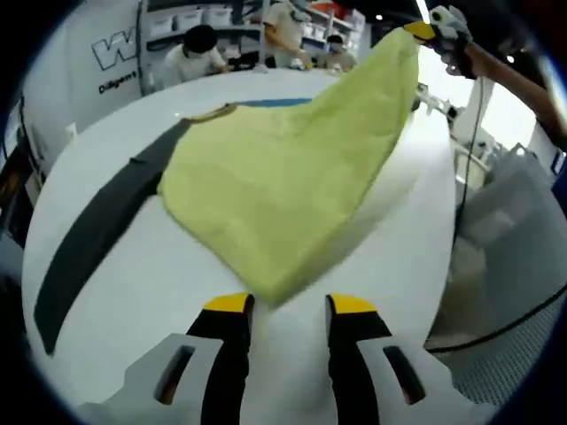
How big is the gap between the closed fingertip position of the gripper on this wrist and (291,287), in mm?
7

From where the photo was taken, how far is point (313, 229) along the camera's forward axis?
14.7 centimetres

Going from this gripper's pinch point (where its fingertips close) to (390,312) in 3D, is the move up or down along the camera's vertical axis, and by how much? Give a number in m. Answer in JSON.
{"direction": "down", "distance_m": 0.028}

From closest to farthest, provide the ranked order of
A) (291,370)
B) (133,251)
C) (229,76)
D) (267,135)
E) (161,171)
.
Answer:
1. (291,370)
2. (133,251)
3. (161,171)
4. (267,135)
5. (229,76)

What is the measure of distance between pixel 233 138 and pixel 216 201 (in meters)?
0.136

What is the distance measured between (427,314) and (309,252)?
12.4cm

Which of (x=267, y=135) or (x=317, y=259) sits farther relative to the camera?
(x=267, y=135)

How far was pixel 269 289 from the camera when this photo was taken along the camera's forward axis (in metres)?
0.116

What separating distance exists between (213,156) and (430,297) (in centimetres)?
29.0

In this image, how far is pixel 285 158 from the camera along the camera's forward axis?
22.3 cm

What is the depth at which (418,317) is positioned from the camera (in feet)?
0.368

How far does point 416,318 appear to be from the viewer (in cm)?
11.2

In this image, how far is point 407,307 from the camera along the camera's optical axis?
0.119 meters

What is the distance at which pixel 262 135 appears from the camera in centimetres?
27.0

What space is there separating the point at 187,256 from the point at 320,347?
0.399 ft

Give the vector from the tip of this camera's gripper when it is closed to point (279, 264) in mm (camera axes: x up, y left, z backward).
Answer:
(15, 3, -3)

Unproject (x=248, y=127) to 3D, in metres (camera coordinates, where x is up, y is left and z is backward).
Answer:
(0.143, 0.066, -0.287)

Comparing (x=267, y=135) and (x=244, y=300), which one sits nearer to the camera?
(x=244, y=300)

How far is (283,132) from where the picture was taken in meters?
0.281

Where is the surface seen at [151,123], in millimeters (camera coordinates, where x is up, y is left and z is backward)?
(216, 329, -323)

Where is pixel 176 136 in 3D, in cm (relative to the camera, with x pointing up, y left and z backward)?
(13.1, 19.0, -26.1)

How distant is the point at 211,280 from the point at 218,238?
34mm

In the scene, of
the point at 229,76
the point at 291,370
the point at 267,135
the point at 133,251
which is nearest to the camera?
the point at 291,370

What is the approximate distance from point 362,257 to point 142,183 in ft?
0.837

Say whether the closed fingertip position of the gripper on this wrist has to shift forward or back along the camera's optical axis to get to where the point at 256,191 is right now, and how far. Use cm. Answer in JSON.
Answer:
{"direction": "forward", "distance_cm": 5.6}

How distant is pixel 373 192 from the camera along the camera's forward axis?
0.207 metres

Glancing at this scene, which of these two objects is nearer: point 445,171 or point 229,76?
point 445,171
